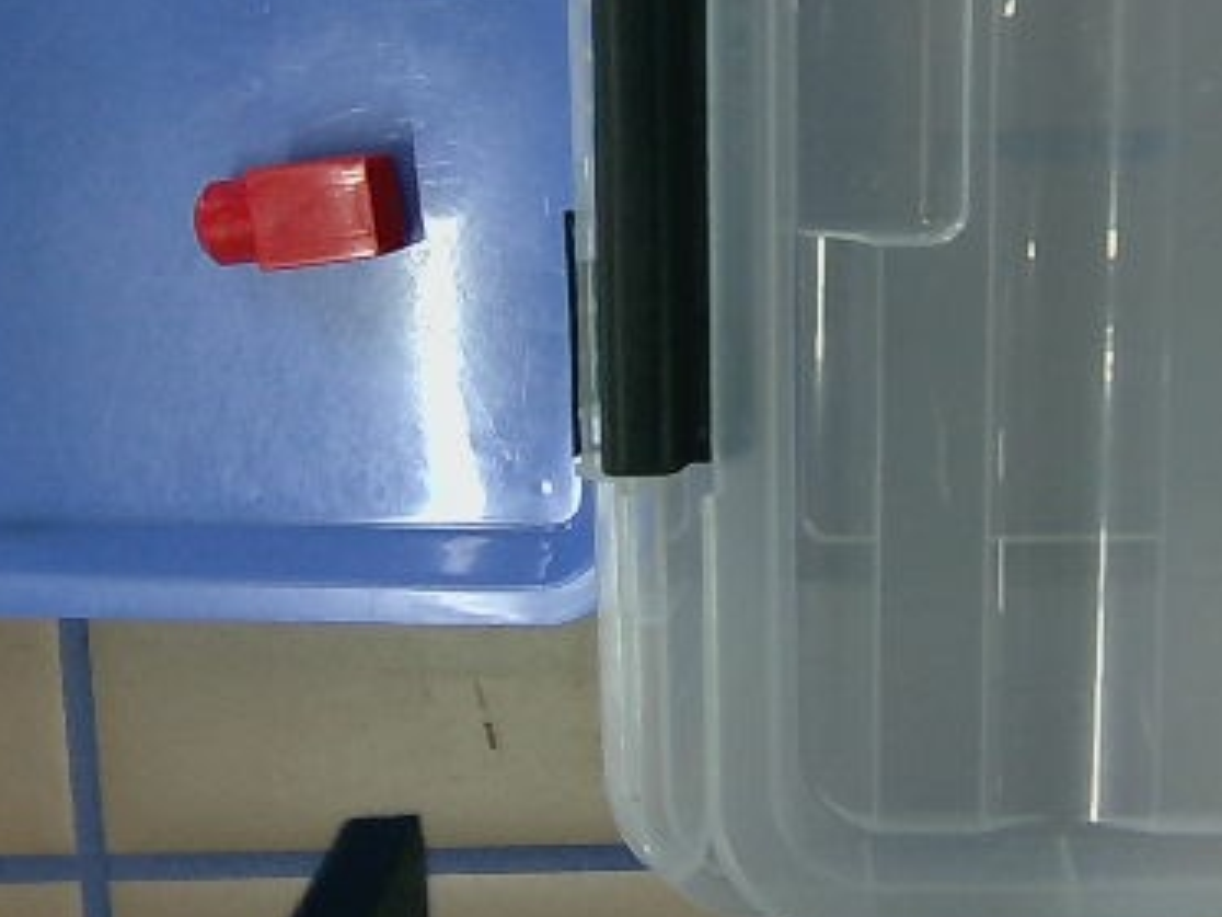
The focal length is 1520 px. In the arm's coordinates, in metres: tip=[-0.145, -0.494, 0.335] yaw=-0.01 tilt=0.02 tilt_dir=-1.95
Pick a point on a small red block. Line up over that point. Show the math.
Small red block: pixel (310, 211)
Where the gripper would land: (826, 334)
Error right in the picture ~ -0.156 m
Error up in the picture ~ 0.043 m
Picture right, in the arm's axes = (cos(yaw), sin(yaw)) = (cos(-0.01), sin(-0.01)) = (1.000, -0.010)
Picture up, in the arm's axes = (-sin(yaw), cos(yaw)) = (0.010, 1.000)
Move = error right * picture right + error up * picture up = -0.156 * (1.000, -0.010) + 0.043 * (0.010, 1.000) = (-0.156, 0.045) m
Goal = tip + move = (-0.145, -0.494) + (-0.156, 0.045) = (-0.301, -0.449) m
Distance to move = sqrt((-0.156)**2 + 0.045**2) = 0.162 m
Lined up already (within 0.02 m)? 0.162 >= 0.02, so no
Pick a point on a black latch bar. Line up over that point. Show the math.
Black latch bar: pixel (642, 27)
Where the gripper would land: (826, 334)
Error right in the picture ~ -0.041 m
Error up in the picture ~ 0.091 m
Picture right, in the arm's axes = (cos(yaw), sin(yaw)) = (cos(-0.01), sin(-0.01)) = (1.000, -0.010)
Picture up, in the arm's axes = (-sin(yaw), cos(yaw)) = (0.010, 1.000)
Move = error right * picture right + error up * picture up = -0.041 * (1.000, -0.010) + 0.091 * (0.010, 1.000) = (-0.040, 0.091) m
Goal = tip + move = (-0.145, -0.494) + (-0.040, 0.091) = (-0.185, -0.403) m
Distance to move = sqrt((-0.040)**2 + 0.091**2) = 0.099 m
Lined up already (within 0.02 m)? 0.099 >= 0.02, so no
